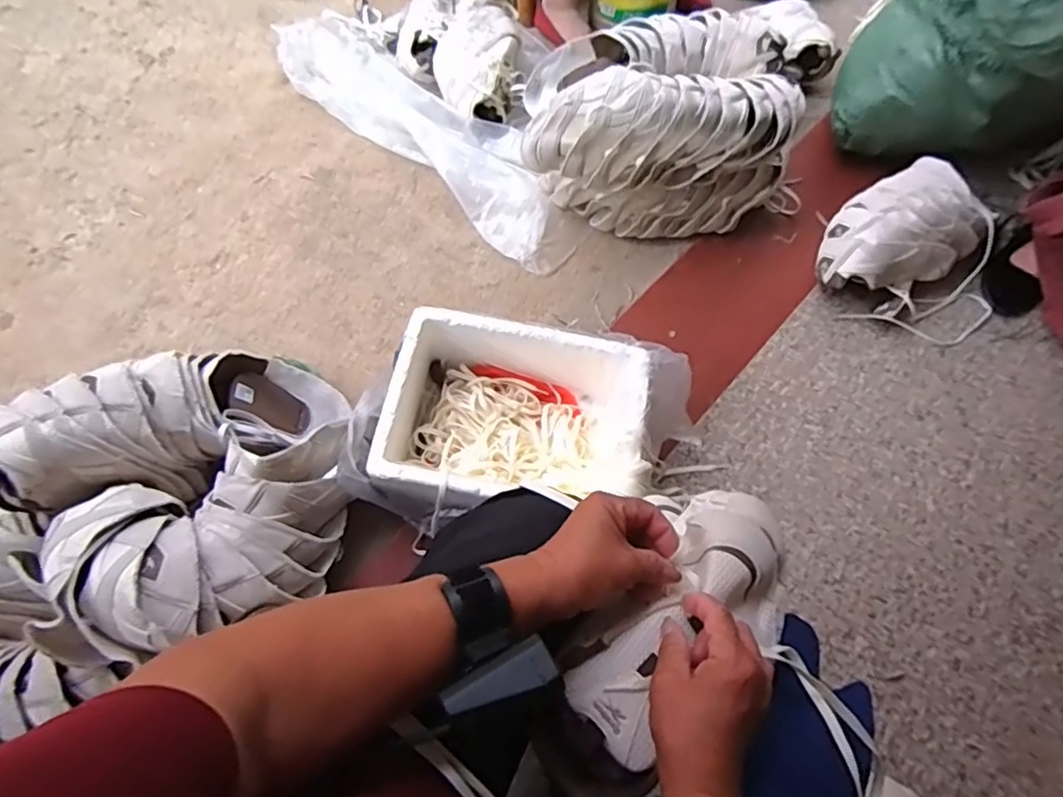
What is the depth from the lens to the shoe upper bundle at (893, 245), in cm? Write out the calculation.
Edge pixels: (951, 163), (830, 290)
Physical span parallel to the image plane ~ 30.8 cm
Span in pixels = sqrt((951 - 830)**2 + (290 - 163)**2) = 175 px
Focal length ~ 610 px
Distance = focal length * physical span / span in pixels = 610 * 30.8 / 175 = 107.4 cm
